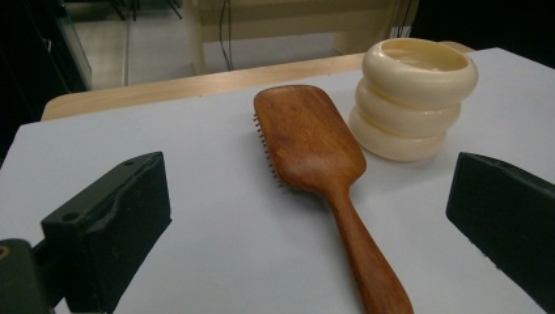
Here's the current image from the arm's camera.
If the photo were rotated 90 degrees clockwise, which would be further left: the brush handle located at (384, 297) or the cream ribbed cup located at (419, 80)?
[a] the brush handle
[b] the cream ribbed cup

[a]

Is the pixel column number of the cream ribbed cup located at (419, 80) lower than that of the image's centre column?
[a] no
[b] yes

[a]

